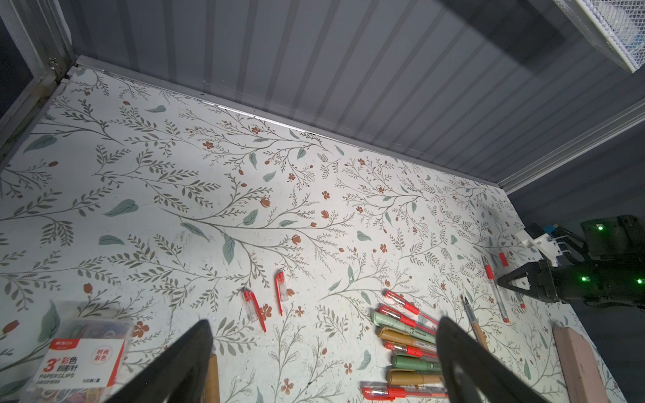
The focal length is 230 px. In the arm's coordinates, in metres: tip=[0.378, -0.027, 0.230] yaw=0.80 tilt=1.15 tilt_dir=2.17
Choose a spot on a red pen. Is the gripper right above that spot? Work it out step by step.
Red pen: pixel (388, 311)
Where the gripper would land: (243, 359)
Offset right in the image ≈ 0.205 m
Offset up in the image ≈ 0.064 m
Image right, in the arm's axes = (cos(yaw), sin(yaw)) = (cos(0.80), sin(0.80)) = (0.697, 0.717)
Image up, in the arm's axes = (-sin(yaw), cos(yaw)) = (-0.717, 0.697)
Move = offset right × image right + offset up × image up = 0.205 × (0.697, 0.717) + 0.064 × (-0.717, 0.697) = (0.097, 0.192) m
New position = tip + move = (0.378, -0.027) + (0.097, 0.192) = (0.475, 0.165) m
Distance to move = √(0.097² + 0.192²) = 0.215 m
Lined up (within 0.02 m)? 0.215 ≥ 0.02, so no
